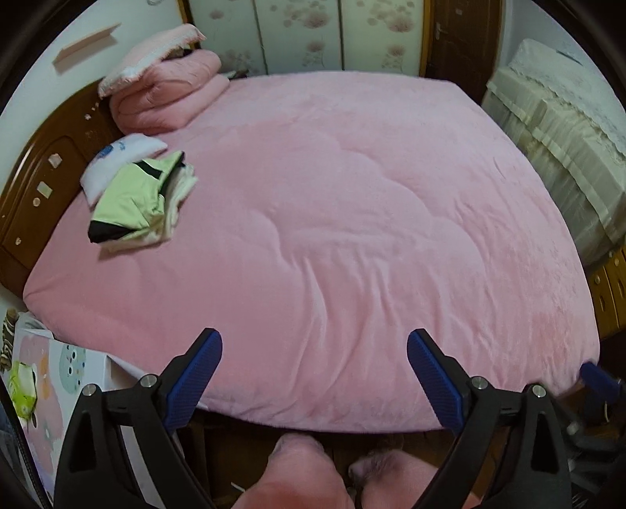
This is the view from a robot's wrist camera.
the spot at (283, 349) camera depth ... 37.2 centimeters
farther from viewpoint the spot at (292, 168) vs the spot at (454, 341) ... The spot at (292, 168)
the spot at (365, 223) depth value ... 47.8 centimeters
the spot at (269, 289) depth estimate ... 42.7 centimeters
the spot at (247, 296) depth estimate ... 42.4 centimeters
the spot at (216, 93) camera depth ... 104.5 centimeters
